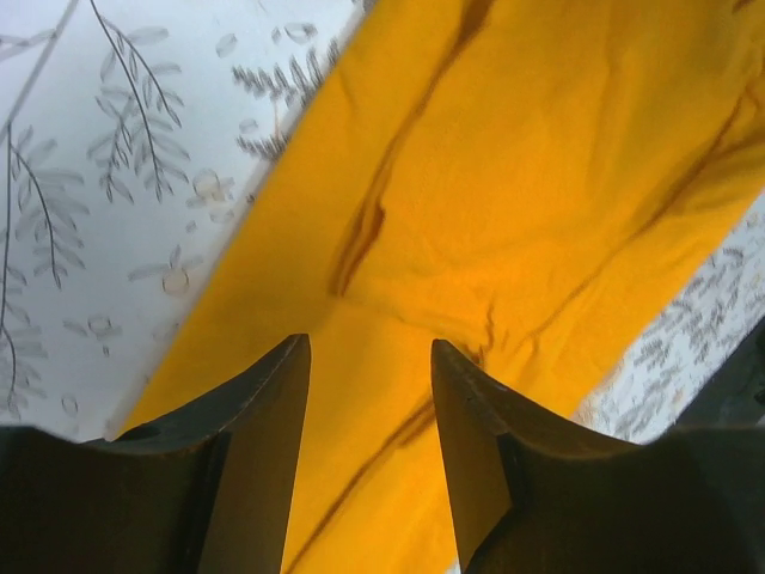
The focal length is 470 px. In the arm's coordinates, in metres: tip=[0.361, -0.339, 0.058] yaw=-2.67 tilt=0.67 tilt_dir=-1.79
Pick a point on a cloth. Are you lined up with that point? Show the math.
Cloth: pixel (508, 191)
Where the gripper would land if lowered vertically: (330, 310)
Offset right in the image ≈ 0.072 m
Offset up in the image ≈ 0.041 m
Image right, in the arm's axes = (cos(yaw), sin(yaw)) = (cos(-2.67), sin(-2.67)) = (-0.891, -0.454)
Image up, in the arm's axes = (-sin(yaw), cos(yaw)) = (0.454, -0.891)
Move = offset right · image right + offset up · image up = 0.072 · (-0.891, -0.454) + 0.041 · (0.454, -0.891) = (-0.046, -0.069) m
Target = tip + move = (0.361, -0.339) + (-0.046, -0.069) = (0.315, -0.408) m
Distance to move = √((-0.046)² + (-0.069)²) = 0.083 m
Lined up (within 0.02 m)? 0.083 ≥ 0.02, so no
